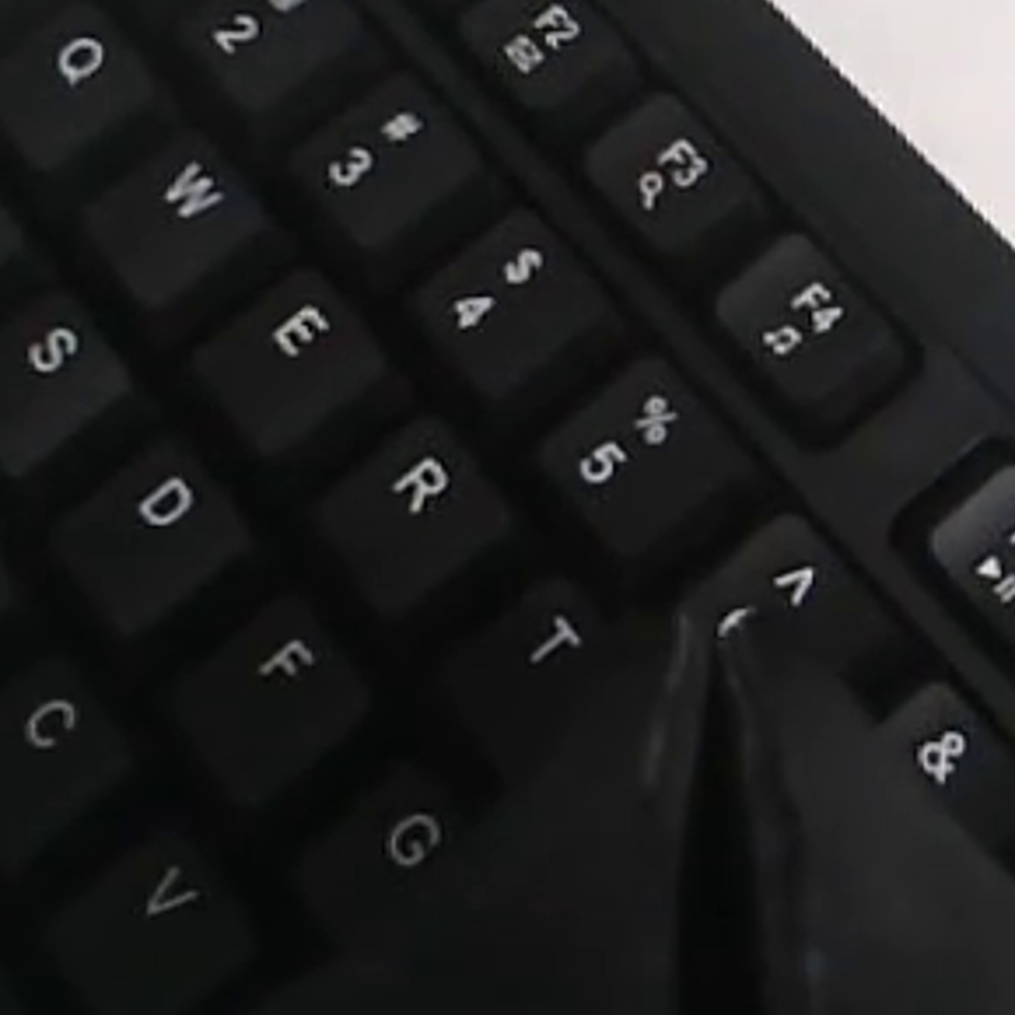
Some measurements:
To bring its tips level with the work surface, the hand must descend 4.5 centimetres.
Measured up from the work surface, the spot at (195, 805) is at 1.7 centimetres.
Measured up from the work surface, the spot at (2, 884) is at 1.6 centimetres.
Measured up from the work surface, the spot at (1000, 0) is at 0.0 centimetres.
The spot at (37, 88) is 1.7 centimetres above the work surface.
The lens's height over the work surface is 17.0 centimetres.
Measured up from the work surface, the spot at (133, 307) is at 1.7 centimetres.
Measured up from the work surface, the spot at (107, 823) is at 1.7 centimetres.
